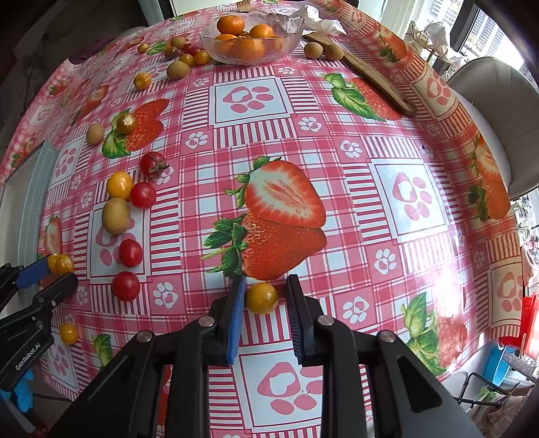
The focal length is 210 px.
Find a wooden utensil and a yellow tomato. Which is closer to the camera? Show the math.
Wooden utensil: at (373, 76), depth ≈ 17.2 cm
Yellow tomato: at (262, 298), depth ≈ 11.2 cm
Compare the depths: 11.2 < 17.2
Closer to the camera: yellow tomato
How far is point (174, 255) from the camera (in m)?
0.133
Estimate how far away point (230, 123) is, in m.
0.162
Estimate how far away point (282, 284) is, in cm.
12.7
